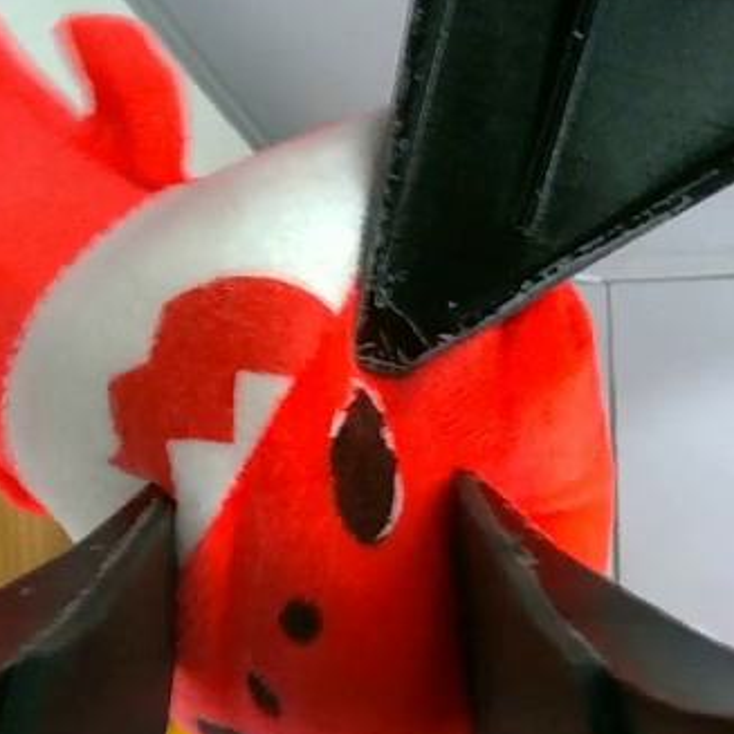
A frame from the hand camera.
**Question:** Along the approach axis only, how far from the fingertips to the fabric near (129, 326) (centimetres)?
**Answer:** 1.4

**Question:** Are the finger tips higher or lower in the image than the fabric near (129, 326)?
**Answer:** lower

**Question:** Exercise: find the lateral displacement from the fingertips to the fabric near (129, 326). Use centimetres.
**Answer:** left: 2.9

